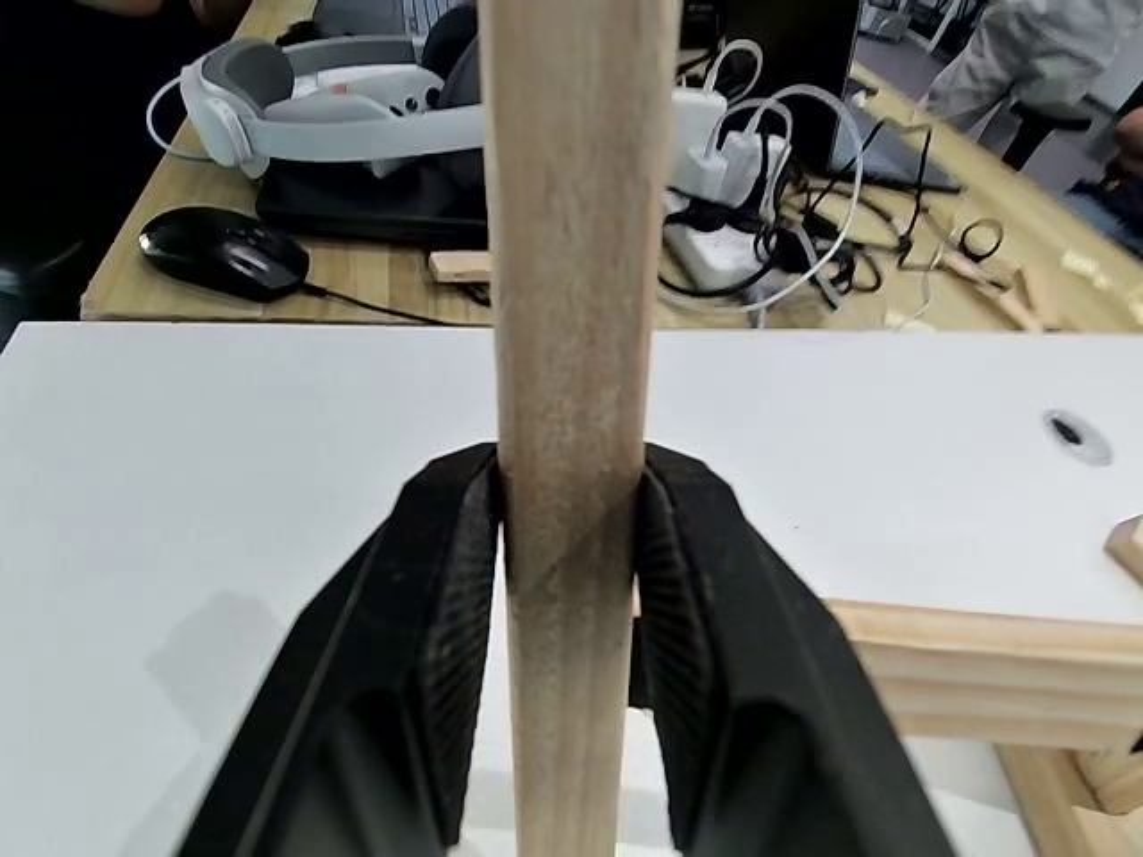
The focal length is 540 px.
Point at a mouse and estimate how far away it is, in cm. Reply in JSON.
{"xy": [224, 249], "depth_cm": 36.9}
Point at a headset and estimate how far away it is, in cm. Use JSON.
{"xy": [322, 81], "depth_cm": 48.4}
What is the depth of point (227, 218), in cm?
38.2
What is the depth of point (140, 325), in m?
0.336
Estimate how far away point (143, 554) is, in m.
0.249
